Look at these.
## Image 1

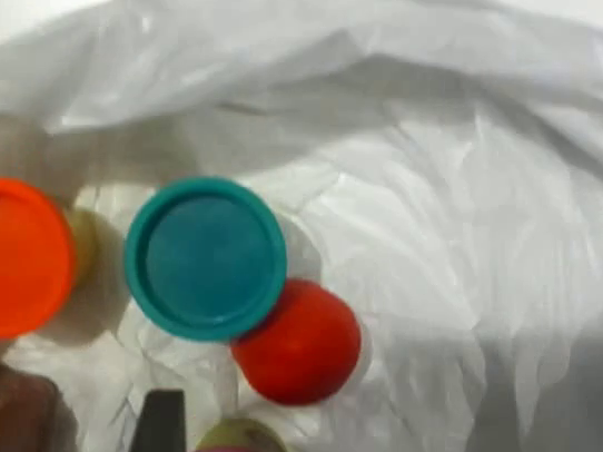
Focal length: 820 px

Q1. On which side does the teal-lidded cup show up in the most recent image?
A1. Left

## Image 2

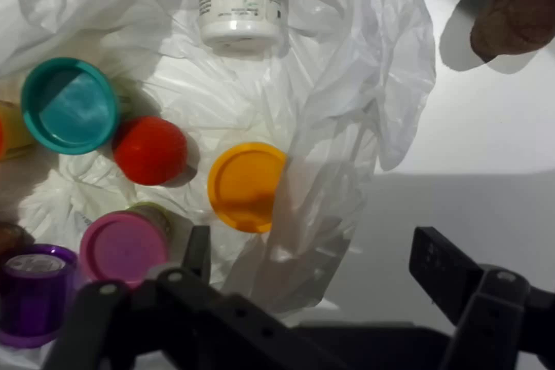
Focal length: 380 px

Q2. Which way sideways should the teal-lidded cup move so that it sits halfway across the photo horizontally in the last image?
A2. Right

